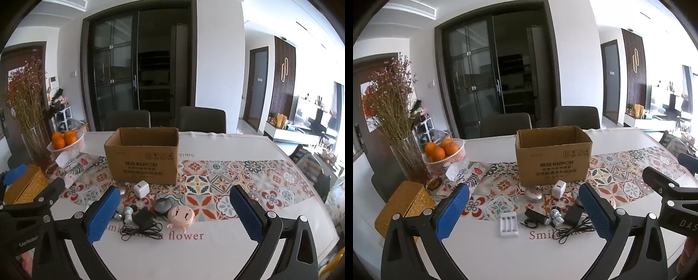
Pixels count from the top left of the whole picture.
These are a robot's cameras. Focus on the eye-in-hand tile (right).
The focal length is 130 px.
**Question:** Is the surface at 476,43 in front of the table at 487,254, as seen from the camera?
**Answer:** no

**Question:** From the camera's viewpoint, is the surface at 430,65 closer in than the open cardboard box at 552,163?
**Answer:** no

**Question:** distance from camera to the surface at 528,119 (m)? Answer in a sentence.
**Answer:** In this image, the depth of the surface at 528,119 is roughly 0.86 m.

**Question:** Out of the surface at 568,234 and the surface at 555,100, which one is the farther away? Answer in a sentence.
**Answer:** Comparing the surface at 568,234 with the surface at 555,100, the object at greater depth is the surface at 555,100.

**Question:** Is the surface at 496,63 or is the surface at 514,74 the farther one from the camera? Answer in a sentence.
**Answer:** Of the surface at 496,63 and the surface at 514,74, the one farther from the camera is the surface at 514,74.

**Question:** Say how far the open cardboard box at 552,163 is from the table at 487,254. I need it in m. Answer in a sentence.
**Answer:** The table at 487,254 lies at a distance from the open cardboard box at 552,163 of about 0.32 m.

